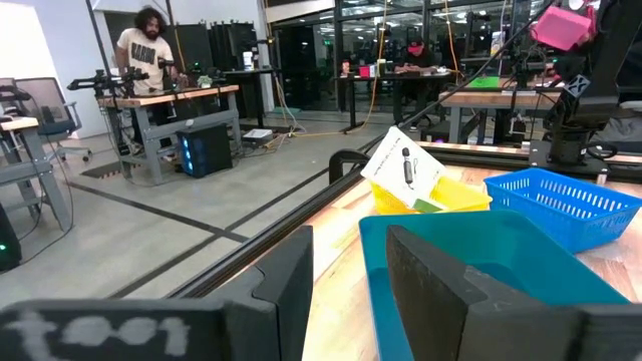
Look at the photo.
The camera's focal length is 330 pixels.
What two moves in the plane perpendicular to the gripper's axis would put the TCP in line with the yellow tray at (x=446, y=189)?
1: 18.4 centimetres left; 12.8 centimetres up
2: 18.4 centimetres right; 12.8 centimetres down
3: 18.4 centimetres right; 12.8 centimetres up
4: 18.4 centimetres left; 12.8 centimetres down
2
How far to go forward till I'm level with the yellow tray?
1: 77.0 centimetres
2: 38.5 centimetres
2
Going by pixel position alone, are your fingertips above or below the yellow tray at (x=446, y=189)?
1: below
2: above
1
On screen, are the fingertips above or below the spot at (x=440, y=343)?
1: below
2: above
2
